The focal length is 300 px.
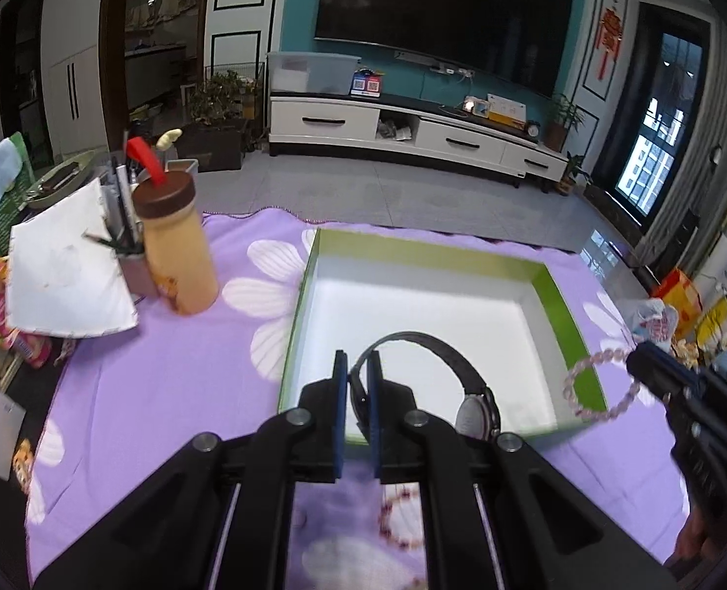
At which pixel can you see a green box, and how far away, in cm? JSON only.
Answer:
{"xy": [567, 314], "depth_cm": 27.5}

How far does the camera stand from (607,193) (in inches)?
80.95

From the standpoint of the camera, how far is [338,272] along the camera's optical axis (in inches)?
13.46

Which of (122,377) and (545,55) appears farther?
(545,55)

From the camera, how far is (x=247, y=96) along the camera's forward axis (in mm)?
1393

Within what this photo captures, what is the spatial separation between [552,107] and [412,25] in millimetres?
1228

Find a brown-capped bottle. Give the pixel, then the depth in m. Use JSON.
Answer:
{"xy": [179, 255], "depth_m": 0.241}

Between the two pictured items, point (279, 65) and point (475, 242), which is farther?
point (279, 65)

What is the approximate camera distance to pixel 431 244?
312 mm

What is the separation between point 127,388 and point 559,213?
236.9cm

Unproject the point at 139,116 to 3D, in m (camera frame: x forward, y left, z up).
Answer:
(1.895, 2.139, 1.683)

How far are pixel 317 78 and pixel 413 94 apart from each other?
0.692 meters

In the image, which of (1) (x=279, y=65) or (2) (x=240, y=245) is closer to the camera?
(2) (x=240, y=245)

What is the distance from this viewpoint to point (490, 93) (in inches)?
63.16

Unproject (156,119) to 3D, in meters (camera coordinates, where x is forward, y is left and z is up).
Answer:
(2.147, 2.116, 1.782)

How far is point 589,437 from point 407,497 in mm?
230

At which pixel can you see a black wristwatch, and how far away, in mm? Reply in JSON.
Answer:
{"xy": [473, 415], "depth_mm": 124}

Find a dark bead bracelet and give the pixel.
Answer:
(400, 516)

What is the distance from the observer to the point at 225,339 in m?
0.278

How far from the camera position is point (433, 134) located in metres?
1.563

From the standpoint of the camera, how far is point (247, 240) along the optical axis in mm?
381
